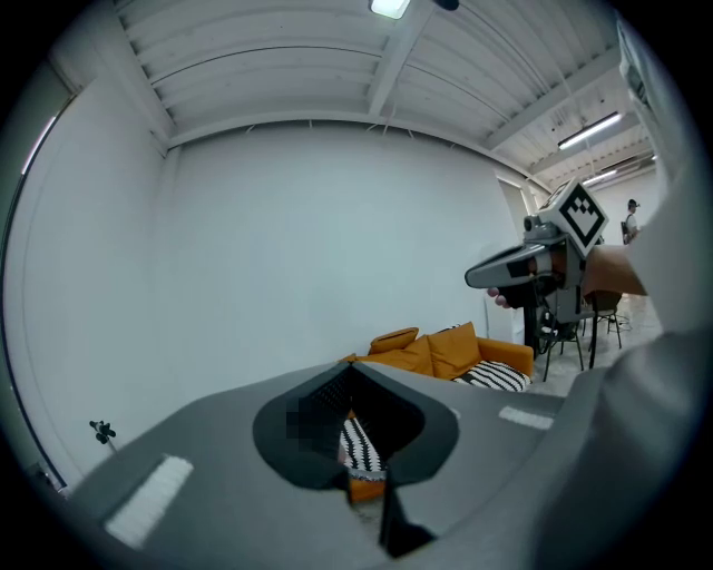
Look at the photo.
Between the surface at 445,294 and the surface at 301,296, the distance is 1.21 m.
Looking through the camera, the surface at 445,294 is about 1.40 m away.
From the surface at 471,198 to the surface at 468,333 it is 1.58 m.
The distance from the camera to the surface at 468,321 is 1.45 m.
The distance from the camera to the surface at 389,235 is 1.32 m.
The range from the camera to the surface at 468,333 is 1.21 m.
